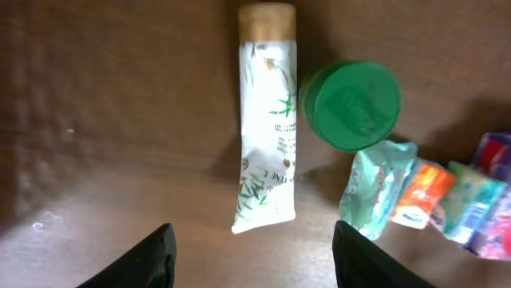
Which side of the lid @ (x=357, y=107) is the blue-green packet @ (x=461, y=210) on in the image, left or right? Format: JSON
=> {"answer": "right"}
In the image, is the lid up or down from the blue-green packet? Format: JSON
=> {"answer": "up"}
